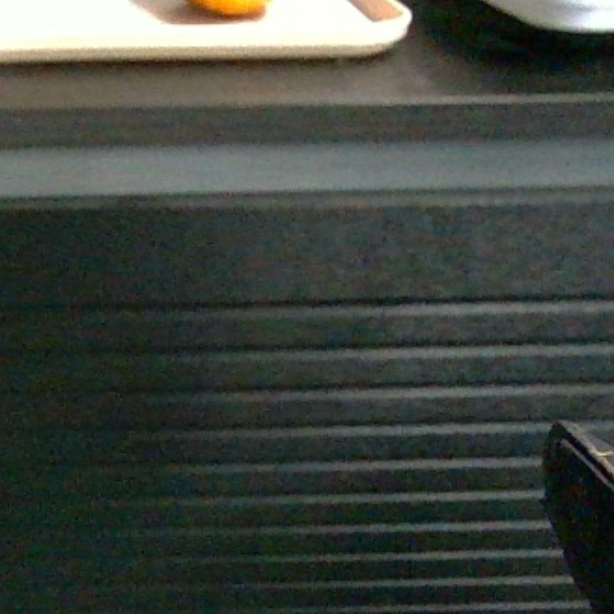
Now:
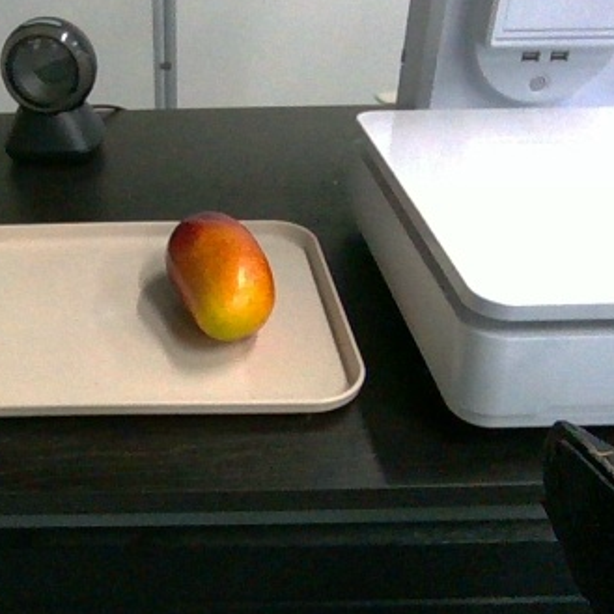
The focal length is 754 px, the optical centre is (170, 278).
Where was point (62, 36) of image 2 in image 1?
out of view
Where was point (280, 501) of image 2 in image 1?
[308, 119]
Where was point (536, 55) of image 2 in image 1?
out of view
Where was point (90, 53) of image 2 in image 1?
out of view
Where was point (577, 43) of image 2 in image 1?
out of view
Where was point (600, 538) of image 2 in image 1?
on the gripper
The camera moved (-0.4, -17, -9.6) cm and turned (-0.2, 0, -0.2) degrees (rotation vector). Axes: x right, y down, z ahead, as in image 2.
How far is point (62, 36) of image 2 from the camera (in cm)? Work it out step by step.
Match in image 1: out of view, so can't triangulate
Depth by eye ≈ 70.8 cm
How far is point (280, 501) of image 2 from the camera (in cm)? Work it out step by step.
Match in image 1: (308, 119)
Lens distortion: small
Corrected for the turn = (308, 119) rotated by (0.2, 0, 0.2) degrees = (309, 117)
Shift in y = 117 − 501 = -384 px
Pixels from centre = 117 − 278 = -161 px
Depth = (focal length × move down − pixels from centre × move ahead) ÷ shift = (754 × (-17) − (-161) × (-9.6)) ÷ (-384) = (-12818 − 1545.6) ÷ (-384) = -14363.6 ÷ (-384) = 37.4 cm
